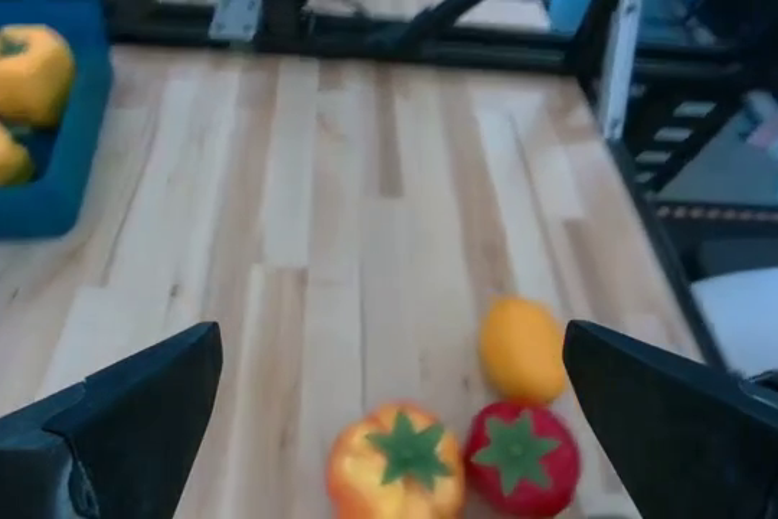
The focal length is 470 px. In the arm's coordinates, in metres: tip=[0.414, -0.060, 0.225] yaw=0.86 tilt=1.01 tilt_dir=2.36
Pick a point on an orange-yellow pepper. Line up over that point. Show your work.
Orange-yellow pepper: pixel (395, 469)
Spot straight below the gripper: (336, 500)
Gap right in the picture ≈ 0.030 m
Gap up in the picture ≈ 0.013 m
Picture right, in the arm's axes = (cos(yaw), sin(yaw)) = (cos(0.86), sin(0.86)) = (0.652, 0.758)
Picture up, in the arm's axes = (-sin(yaw), cos(yaw)) = (-0.758, 0.652)
Move = gap right * picture right + gap up * picture up = 0.030 * (0.652, 0.758) + 0.013 * (-0.758, 0.652) = (0.010, 0.031) m
New position = tip + move = (0.414, -0.060) + (0.010, 0.031) = (0.424, -0.029) m
Distance to move = sqrt(0.010^2 + 0.031^2) = 0.033 m
Lined up before the move (within 0.02 m)? 0.033 >= 0.02, so no
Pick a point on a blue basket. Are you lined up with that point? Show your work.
Blue basket: pixel (23, 211)
Spot straight below the gripper: (336, 500)
Gap right in the picture ≈ -0.237 m
Gap up in the picture ≈ 0.191 m
Picture right, in the arm's axes = (cos(yaw), sin(yaw)) = (cos(0.86), sin(0.86)) = (0.652, 0.758)
Picture up, in the arm's axes = (-sin(yaw), cos(yaw)) = (-0.758, 0.652)
Move = gap right * picture right + gap up * picture up = -0.237 * (0.652, 0.758) + 0.191 * (-0.758, 0.652) = (-0.299, -0.055) m
New position = tip + move = (0.414, -0.060) + (-0.299, -0.055) = (0.115, -0.115) m
Distance to move = sqrt((-0.299)^2 + (-0.055)^2) = 0.304 m
Lined up (within 0.02 m)? 0.304 >= 0.02, so no
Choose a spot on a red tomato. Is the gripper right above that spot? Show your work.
Red tomato: pixel (520, 449)
Spot straight below the gripper: (336, 500)
Gap right in the picture ≈ 0.102 m
Gap up in the picture ≈ 0.026 m
Picture right, in the arm's axes = (cos(yaw), sin(yaw)) = (cos(0.86), sin(0.86)) = (0.652, 0.758)
Picture up, in the arm's axes = (-sin(yaw), cos(yaw)) = (-0.758, 0.652)
Move = gap right * picture right + gap up * picture up = 0.102 * (0.652, 0.758) + 0.026 * (-0.758, 0.652) = (0.047, 0.094) m
New position = tip + move = (0.414, -0.060) + (0.047, 0.094) = (0.461, 0.034) m
Distance to move = sqrt(0.047^2 + 0.094^2) = 0.105 m
Lined up (within 0.02 m)? 0.105 >= 0.02, so no
